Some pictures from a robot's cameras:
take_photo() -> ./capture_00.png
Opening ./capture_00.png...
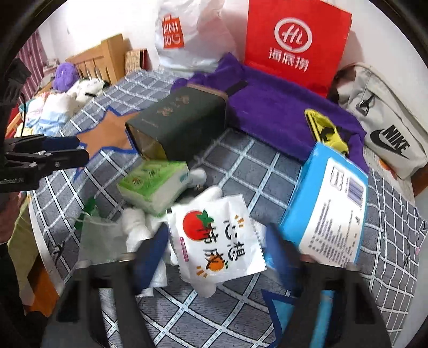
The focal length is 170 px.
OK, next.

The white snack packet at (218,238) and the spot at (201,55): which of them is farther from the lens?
I'd go with the spot at (201,55).
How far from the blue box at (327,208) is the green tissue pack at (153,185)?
approx 15.5 cm
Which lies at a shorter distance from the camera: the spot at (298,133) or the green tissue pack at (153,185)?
The green tissue pack at (153,185).
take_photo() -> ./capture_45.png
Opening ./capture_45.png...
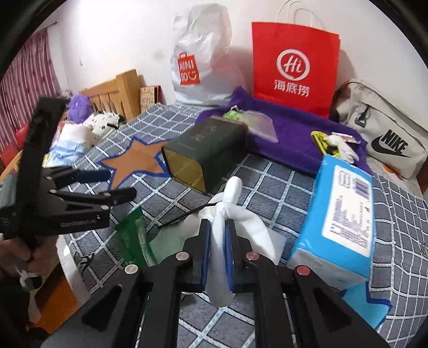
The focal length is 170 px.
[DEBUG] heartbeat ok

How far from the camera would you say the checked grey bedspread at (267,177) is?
Somewhere near 25.0 cm.
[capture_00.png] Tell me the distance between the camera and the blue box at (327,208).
Around 12.2 cm.
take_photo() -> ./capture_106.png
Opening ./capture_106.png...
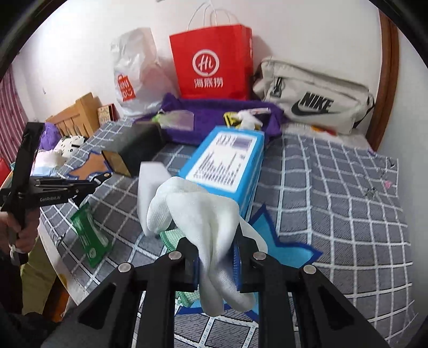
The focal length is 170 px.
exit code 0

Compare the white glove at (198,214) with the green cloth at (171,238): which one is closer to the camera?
Pretty sure it's the white glove.
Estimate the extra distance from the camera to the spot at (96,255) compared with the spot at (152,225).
4.2 cm more distance.
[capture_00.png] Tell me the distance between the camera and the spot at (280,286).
It's 13.6 cm away.
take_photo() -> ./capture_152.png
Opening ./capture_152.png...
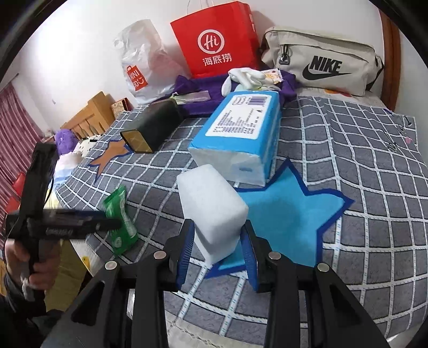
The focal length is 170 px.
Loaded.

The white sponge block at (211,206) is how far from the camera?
The camera is 10.1 cm from the white sponge block at (211,206).
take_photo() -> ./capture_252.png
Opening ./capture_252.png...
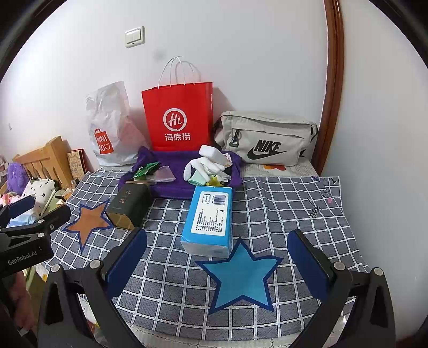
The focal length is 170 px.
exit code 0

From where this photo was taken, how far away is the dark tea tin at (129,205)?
The depth is 34.0 cm.
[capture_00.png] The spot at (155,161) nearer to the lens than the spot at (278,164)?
Yes
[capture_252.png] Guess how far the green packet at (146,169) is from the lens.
Roughly 49.4 cm.
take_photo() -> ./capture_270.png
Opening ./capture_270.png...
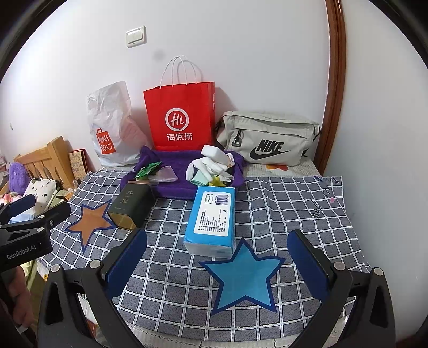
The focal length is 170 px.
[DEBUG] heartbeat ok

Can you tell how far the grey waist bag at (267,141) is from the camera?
About 52.2 cm.
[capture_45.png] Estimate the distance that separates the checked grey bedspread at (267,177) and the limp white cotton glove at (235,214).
The distance is about 13.4 cm.
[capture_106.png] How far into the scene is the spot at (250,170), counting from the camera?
About 20.1 cm.
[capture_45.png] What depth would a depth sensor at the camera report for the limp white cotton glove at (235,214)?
Its depth is about 13.8 cm.
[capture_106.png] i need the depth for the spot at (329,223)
It's about 18.4 cm away.
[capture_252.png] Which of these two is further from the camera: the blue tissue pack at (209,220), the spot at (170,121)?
The spot at (170,121) sits farther back.
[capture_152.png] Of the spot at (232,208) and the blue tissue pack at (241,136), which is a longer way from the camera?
The blue tissue pack at (241,136) is more distant.
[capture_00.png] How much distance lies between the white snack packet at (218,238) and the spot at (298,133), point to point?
That's roughly 23.2 cm.
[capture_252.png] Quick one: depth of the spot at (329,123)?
Estimated at 55.3 cm.
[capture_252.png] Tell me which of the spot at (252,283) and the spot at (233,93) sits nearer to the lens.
Going with the spot at (252,283).
